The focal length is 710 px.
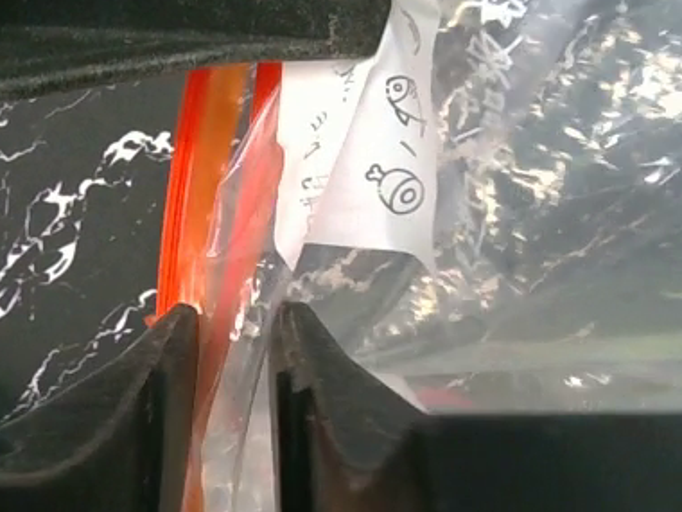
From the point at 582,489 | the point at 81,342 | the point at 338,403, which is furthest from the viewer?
the point at 81,342

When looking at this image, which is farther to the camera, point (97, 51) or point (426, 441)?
point (97, 51)

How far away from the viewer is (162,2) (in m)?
0.103

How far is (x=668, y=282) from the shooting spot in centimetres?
33.1

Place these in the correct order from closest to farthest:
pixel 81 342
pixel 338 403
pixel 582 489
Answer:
pixel 582 489, pixel 338 403, pixel 81 342

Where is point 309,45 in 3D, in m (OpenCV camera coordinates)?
(-0.005, -0.036, 0.119)

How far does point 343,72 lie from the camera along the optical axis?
0.133 metres

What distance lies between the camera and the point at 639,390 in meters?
0.323

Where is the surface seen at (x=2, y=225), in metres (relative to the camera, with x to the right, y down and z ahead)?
(-0.201, -0.018, 0.402)

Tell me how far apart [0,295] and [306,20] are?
34.0 centimetres

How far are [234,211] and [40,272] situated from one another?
0.283 meters

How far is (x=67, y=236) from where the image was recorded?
1.281 ft

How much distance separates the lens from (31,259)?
1.287 feet

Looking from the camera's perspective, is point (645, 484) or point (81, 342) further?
point (81, 342)

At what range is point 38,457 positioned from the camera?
0.124 feet

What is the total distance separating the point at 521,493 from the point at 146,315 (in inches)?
13.92

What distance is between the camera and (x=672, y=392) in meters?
0.321

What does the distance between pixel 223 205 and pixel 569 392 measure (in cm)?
22.4

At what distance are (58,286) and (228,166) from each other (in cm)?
27.3

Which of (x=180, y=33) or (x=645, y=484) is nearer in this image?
(x=645, y=484)

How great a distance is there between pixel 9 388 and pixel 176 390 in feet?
1.058

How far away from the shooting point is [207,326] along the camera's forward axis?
14.2 cm

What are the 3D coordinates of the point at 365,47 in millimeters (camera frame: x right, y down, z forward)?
(4, -37, 125)
